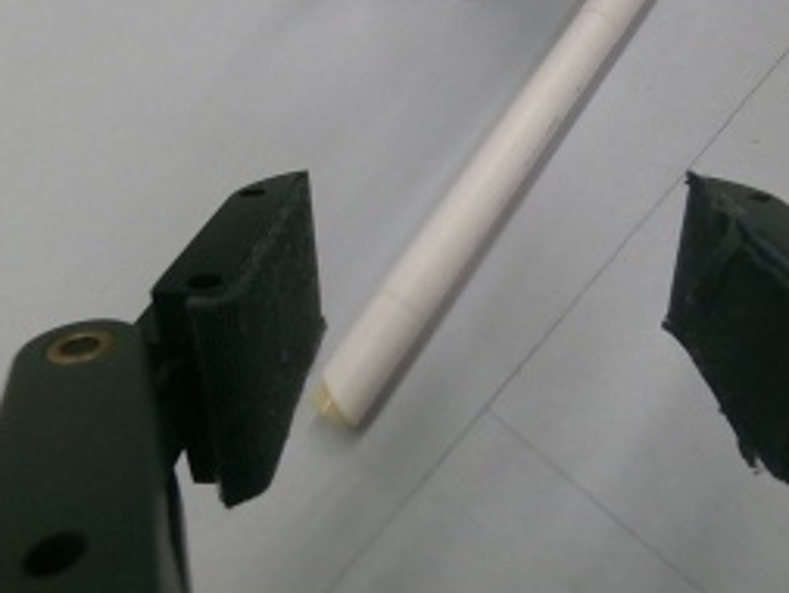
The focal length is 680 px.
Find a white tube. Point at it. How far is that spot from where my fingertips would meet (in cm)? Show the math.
Where the fingertips would meet: at (482, 261), depth ≈ 10.8 cm
White tube: at (375, 344), depth ≈ 14.5 cm
Forward = object depth - fingertip depth = 14.5 - 10.8 = 3.7 cm
Right of the fingertips ≈ -2.1 cm
Down from the fingertips ≈ 1.6 cm
Distance = √(forward² + right² + down²) = √(3.7² + (-2.1)² + 1.6²) = 4.5 cm
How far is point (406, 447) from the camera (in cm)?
14.7
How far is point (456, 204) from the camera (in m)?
0.15
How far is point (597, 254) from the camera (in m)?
0.16
